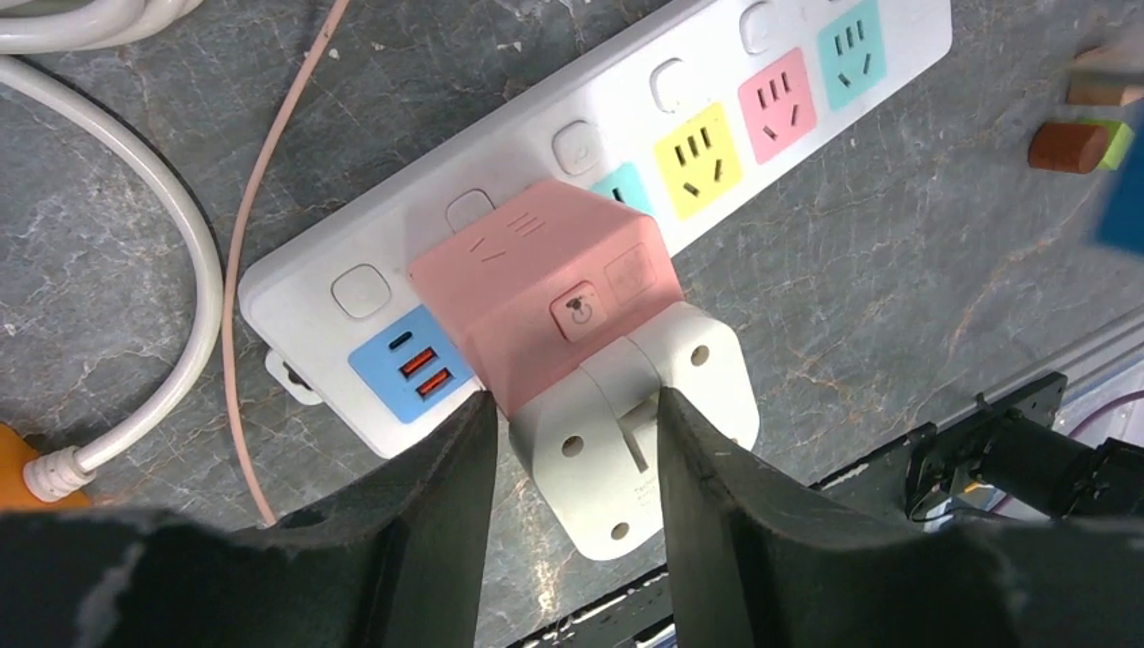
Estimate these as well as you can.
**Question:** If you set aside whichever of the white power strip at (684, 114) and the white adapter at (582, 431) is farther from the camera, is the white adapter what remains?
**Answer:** Yes

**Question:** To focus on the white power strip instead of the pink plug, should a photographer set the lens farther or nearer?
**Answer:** Farther

